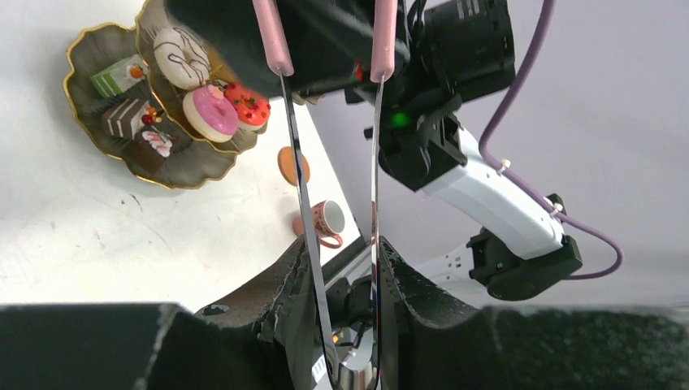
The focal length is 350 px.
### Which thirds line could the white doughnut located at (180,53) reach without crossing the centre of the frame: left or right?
left

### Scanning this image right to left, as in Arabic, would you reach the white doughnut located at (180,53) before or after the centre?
after

